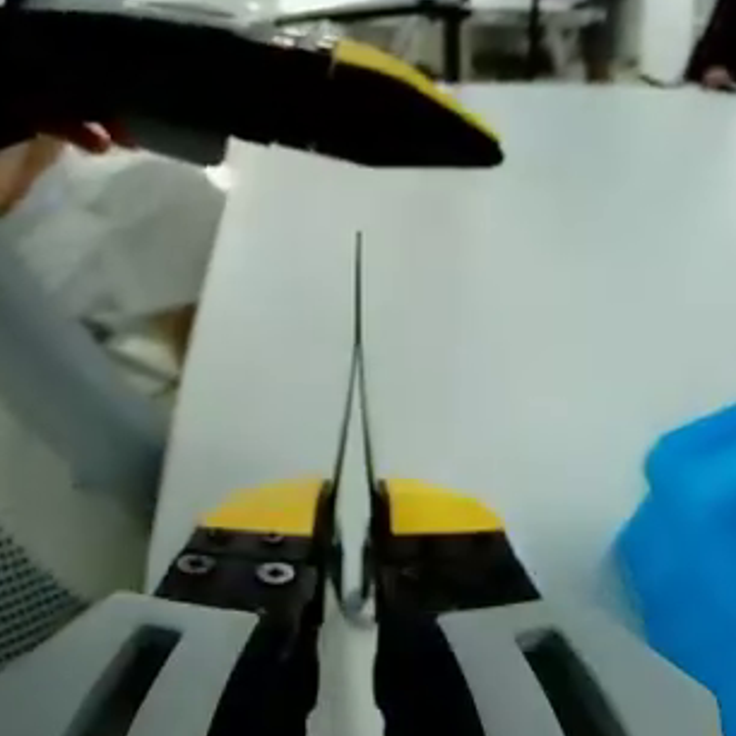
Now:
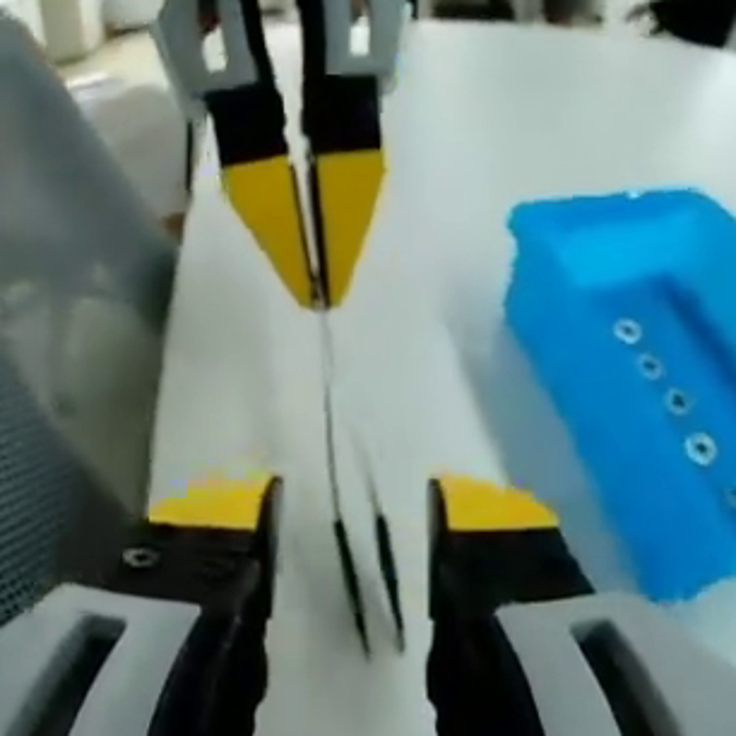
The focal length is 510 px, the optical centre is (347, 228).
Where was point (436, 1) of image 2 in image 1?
[476, 53]
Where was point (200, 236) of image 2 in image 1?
[188, 431]
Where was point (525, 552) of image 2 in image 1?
on the gripper
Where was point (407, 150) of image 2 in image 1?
[469, 281]
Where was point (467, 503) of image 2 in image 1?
on the gripper
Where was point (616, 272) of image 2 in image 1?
out of view
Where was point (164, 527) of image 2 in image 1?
on the gripper
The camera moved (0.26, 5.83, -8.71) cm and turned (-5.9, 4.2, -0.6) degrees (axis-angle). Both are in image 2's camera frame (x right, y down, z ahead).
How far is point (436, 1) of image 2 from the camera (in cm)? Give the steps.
Match in image 1: (476, 53)
Lens distortion: too large to triangulate
Estimated depth ≈ 241.3 cm
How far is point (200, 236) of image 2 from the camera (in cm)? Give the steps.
Match in image 1: (188, 431)
Lens distortion: too large to triangulate
Estimated depth ≈ 28.2 cm
